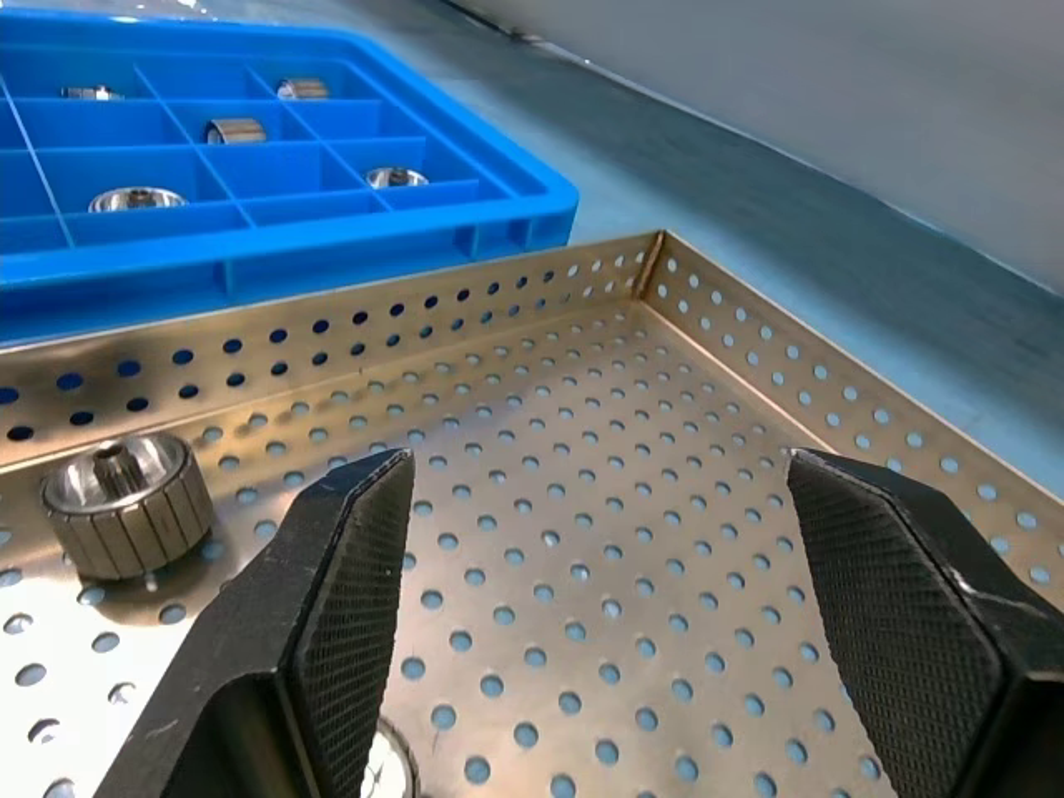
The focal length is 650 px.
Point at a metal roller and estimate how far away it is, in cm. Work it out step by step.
Location: (127, 506)
Edge pixels: (101, 445), (158, 567)
Span in the image = √((158 − 101)² + (567 − 445)²) = 135 px
Real span ≈ 3.4 cm
Distance = focal length × real span ÷ span in the image = 650 × 3.4 ÷ 135 = 16.4 cm
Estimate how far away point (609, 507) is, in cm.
22.9
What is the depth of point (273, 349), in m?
0.217
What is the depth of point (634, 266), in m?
0.322
